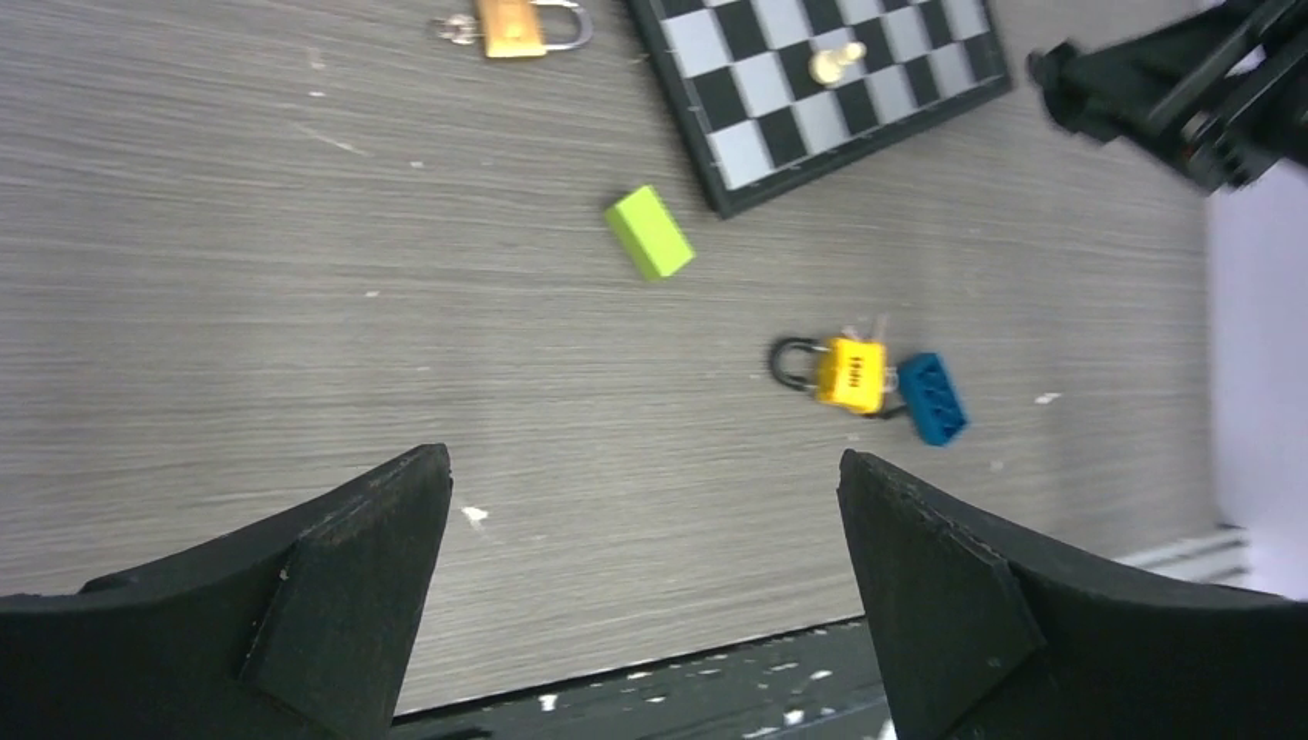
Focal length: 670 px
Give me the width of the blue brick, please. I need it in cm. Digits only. 3.8
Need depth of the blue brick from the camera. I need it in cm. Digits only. 48.9
